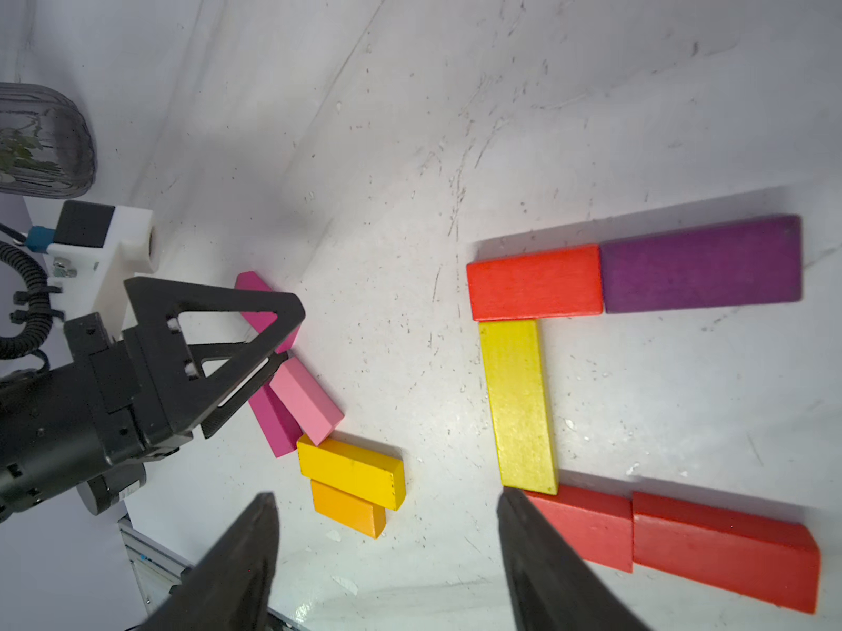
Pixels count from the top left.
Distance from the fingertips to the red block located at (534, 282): twelve centimetres.
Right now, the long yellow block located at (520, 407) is eleven centimetres from the gripper tips.
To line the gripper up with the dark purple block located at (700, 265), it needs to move twelve centimetres right.
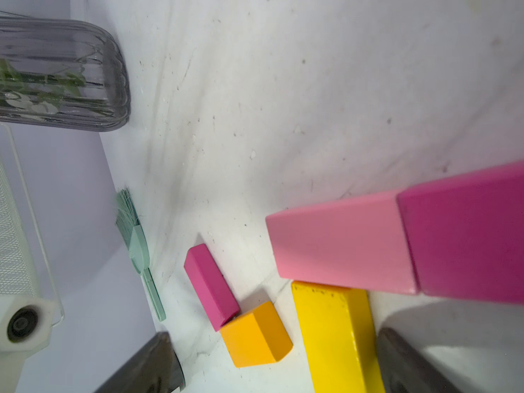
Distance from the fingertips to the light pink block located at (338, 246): five centimetres.
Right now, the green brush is thirty-four centimetres from the gripper tips.
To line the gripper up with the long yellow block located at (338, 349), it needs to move three centimetres right.
